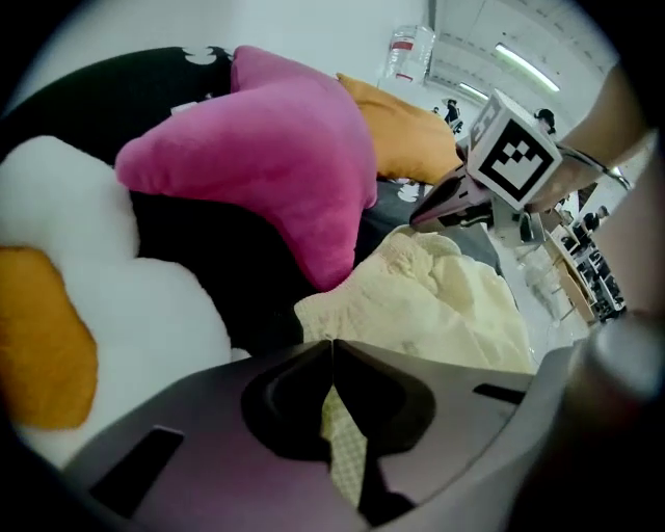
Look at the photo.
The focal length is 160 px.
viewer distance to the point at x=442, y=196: 0.19 m.
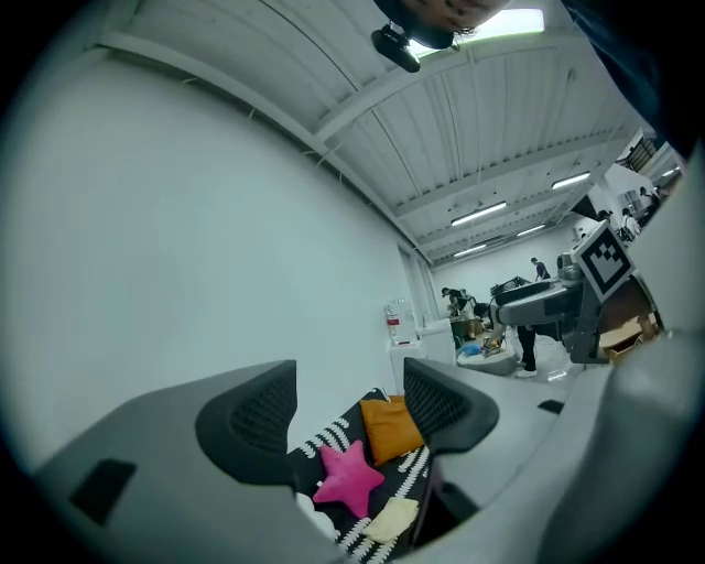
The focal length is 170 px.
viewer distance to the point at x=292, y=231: 1.02 m.
